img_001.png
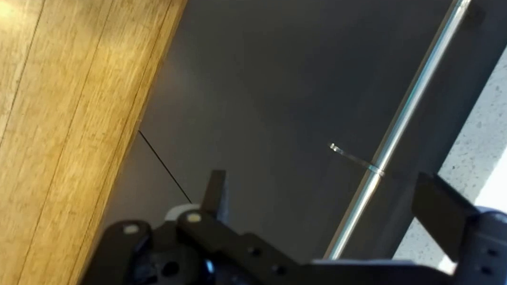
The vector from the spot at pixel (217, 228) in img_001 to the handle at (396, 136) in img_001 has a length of 0.238 m.
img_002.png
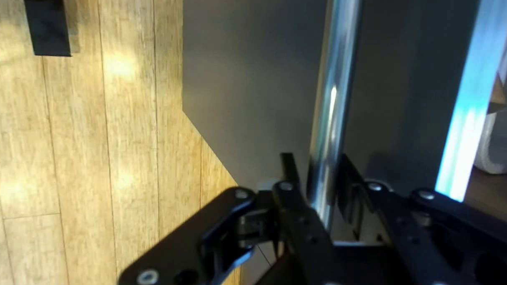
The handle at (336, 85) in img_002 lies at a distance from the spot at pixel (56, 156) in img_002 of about 0.930 m.
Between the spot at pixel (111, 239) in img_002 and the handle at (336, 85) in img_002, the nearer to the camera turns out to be the handle at (336, 85) in img_002.
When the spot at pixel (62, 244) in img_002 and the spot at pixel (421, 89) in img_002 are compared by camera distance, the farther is the spot at pixel (62, 244) in img_002.
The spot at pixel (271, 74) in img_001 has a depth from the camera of 0.523 m.
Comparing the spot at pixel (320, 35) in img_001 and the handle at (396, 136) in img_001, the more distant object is the spot at pixel (320, 35) in img_001.
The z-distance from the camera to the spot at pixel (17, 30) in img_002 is 0.748 m.
